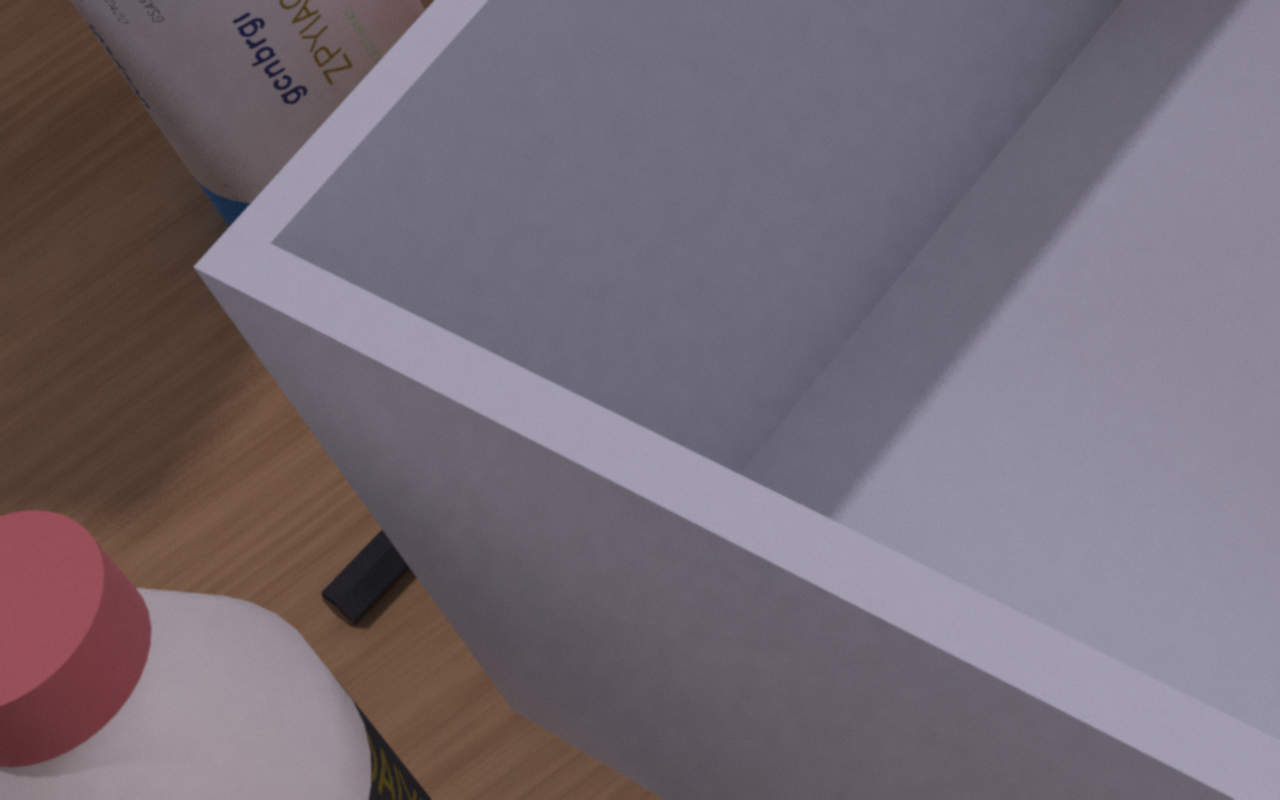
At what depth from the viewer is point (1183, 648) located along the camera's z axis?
47.8 cm

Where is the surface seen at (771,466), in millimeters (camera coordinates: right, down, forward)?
(22, 11, 528)

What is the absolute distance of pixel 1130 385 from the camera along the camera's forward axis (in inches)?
20.15

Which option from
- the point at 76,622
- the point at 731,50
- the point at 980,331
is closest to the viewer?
the point at 76,622

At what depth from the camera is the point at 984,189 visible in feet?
1.798

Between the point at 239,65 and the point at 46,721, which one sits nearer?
the point at 46,721

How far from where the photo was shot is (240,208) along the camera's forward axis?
0.597m

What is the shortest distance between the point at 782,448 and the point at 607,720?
69 mm

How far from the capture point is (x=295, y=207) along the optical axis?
43.1 centimetres

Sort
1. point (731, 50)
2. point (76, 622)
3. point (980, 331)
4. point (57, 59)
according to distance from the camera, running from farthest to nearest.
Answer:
point (57, 59) → point (980, 331) → point (731, 50) → point (76, 622)

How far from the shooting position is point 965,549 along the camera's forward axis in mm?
504

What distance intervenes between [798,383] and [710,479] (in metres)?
0.157

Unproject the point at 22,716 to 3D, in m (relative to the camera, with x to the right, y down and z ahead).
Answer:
(-0.075, 0.039, 0.381)

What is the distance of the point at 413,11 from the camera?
590 mm

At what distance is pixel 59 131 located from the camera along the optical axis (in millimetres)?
650

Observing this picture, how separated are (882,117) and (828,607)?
0.569ft

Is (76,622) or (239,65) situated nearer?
(76,622)

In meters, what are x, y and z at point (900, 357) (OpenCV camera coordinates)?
(0.044, -0.007, 0.532)

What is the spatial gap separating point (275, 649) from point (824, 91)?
5.83 inches

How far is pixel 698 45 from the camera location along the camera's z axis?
48.1 centimetres

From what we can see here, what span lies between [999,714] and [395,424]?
108 millimetres

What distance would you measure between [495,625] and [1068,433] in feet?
0.333

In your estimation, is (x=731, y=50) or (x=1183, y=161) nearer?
(x=731, y=50)
